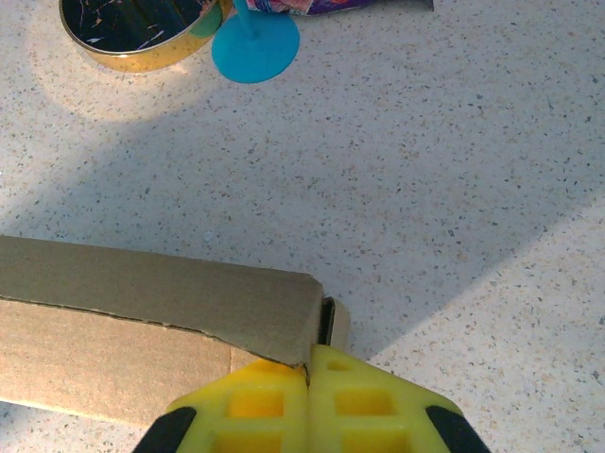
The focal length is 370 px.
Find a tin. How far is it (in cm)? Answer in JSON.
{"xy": [133, 28], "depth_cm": 30.3}
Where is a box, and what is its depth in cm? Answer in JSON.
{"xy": [162, 293], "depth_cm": 9.7}
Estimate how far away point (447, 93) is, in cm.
27.0
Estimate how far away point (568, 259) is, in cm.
22.8
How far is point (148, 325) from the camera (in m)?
0.089
